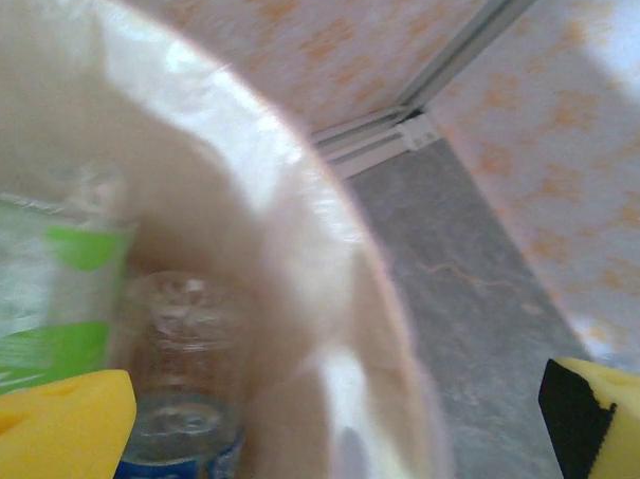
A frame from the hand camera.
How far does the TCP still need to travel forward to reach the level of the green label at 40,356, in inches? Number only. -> 1.8
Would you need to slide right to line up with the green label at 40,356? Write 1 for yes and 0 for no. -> 0
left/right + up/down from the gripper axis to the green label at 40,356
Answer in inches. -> left 4.3; down 1.5
